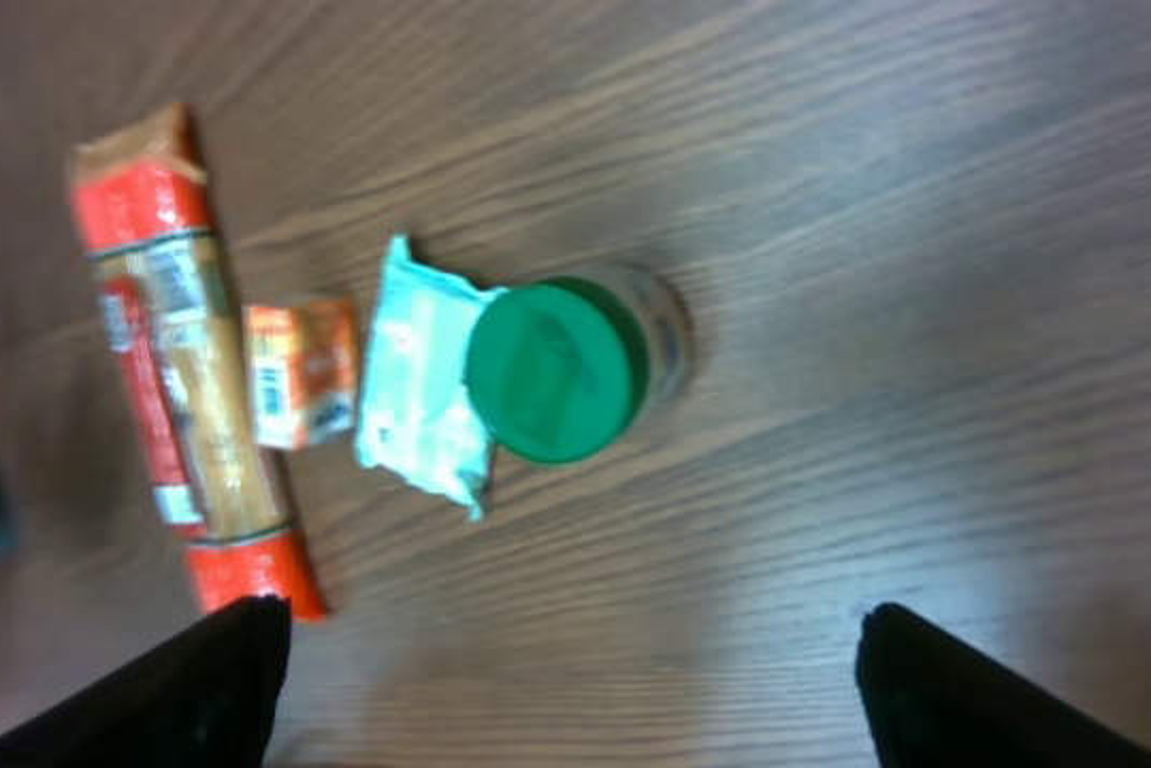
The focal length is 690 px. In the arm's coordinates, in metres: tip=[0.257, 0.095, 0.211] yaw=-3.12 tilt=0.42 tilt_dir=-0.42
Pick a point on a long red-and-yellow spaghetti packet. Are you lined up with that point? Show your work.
Long red-and-yellow spaghetti packet: at (139, 182)
Where the gripper would land: (775, 344)
Gap right in the image ≈ -0.341 m
Gap up in the image ≈ 0.068 m
Image right, in the arm's axes = (cos(yaw), sin(yaw)) = (cos(-3.12), sin(-3.12)) = (-1.000, -0.022)
Image up, in the arm's axes = (-sin(yaw), cos(yaw)) = (0.022, -1.000)
Move = gap right * image right + gap up * image up = -0.341 * (-1.000, -0.022) + 0.068 * (0.022, -1.000) = (0.342, -0.060) m
New position = tip + move = (0.257, 0.095) + (0.342, -0.060) = (0.599, 0.035) m
Length of the move = sqrt(0.342^2 + (-0.060)^2) = 0.347 m
Lined up (within 0.02 m)? 0.347 >= 0.02, so no
